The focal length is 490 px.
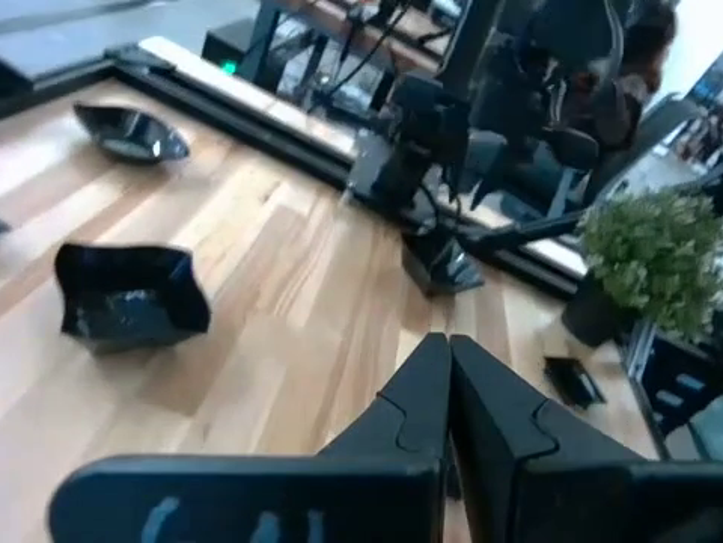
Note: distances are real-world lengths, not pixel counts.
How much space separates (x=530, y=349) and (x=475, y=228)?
193 millimetres

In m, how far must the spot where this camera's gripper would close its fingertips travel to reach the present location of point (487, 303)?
0.493

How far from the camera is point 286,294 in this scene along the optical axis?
0.453 m

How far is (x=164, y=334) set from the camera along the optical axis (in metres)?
0.341

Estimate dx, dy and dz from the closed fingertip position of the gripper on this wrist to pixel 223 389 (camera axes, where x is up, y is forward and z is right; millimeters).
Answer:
(-63, 244, -117)

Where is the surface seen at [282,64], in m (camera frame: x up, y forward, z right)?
(0.940, 2.262, -0.353)

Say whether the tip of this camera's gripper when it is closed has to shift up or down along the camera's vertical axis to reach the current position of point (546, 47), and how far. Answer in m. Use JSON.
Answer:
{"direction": "up", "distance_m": 0.194}

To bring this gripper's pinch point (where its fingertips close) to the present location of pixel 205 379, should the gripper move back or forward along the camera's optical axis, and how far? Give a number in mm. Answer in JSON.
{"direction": "forward", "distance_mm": 245}

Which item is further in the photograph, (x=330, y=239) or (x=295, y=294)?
(x=330, y=239)

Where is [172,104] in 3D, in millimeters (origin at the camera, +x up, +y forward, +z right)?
(204, 623, -230)

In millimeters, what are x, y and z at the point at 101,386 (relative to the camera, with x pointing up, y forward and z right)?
(-72, 320, -161)

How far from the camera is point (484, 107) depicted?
421 mm

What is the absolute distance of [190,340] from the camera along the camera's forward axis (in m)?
0.374

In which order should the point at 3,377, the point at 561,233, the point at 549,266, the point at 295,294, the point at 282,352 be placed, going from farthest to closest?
the point at 549,266, the point at 561,233, the point at 295,294, the point at 282,352, the point at 3,377

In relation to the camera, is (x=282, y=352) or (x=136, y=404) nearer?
(x=136, y=404)

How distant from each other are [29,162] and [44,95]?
108mm

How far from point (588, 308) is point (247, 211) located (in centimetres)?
42.3

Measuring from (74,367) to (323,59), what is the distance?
2.599 meters

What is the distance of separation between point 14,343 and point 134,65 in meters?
0.435

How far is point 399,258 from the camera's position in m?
0.580

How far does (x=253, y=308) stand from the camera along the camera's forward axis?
1.389ft

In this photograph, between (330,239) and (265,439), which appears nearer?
(265,439)

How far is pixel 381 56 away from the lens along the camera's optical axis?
1.601m

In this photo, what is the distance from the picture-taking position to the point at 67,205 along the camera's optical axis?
426 millimetres

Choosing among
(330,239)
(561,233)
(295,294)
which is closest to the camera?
(295,294)

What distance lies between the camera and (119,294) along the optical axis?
37.0 centimetres

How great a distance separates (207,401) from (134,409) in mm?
43
